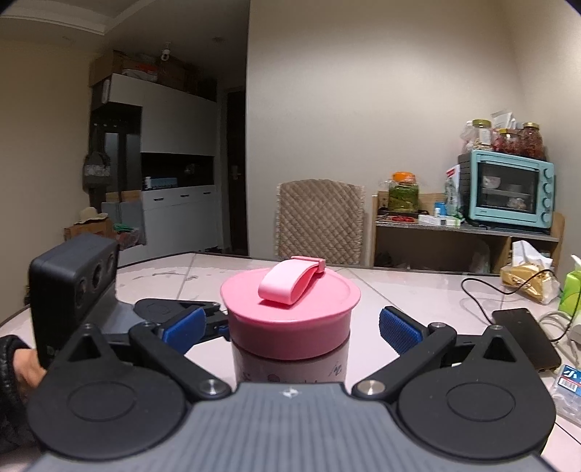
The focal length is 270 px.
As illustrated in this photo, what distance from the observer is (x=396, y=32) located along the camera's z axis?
102.0cm

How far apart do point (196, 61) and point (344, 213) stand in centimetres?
237.9

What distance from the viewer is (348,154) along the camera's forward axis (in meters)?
1.28

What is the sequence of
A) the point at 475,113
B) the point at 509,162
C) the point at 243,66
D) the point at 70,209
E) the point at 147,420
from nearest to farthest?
the point at 147,420
the point at 509,162
the point at 475,113
the point at 70,209
the point at 243,66

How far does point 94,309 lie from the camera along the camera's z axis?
0.13 meters

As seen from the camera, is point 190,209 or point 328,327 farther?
point 190,209

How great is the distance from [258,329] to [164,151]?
8.635 ft

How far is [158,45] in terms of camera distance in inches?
68.04

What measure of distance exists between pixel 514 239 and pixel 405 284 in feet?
2.38

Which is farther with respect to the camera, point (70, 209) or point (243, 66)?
point (243, 66)

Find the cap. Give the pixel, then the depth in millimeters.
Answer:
(291, 309), 147 millimeters

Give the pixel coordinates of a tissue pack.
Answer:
[528, 279]

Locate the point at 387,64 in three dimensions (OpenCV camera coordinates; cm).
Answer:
(48.8, -92.6, 109.4)

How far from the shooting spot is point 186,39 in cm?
174.3

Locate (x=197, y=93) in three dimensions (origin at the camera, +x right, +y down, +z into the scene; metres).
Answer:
(-1.071, -1.722, 2.583)

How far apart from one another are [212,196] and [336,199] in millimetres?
2169

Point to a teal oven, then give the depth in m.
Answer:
(508, 189), 0.836 m

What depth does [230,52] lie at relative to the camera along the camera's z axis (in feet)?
7.00

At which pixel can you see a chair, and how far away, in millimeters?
[320,222], 1261 millimeters

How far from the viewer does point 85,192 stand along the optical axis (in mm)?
1802

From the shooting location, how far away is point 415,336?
0.320 ft

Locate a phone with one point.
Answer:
(523, 338)
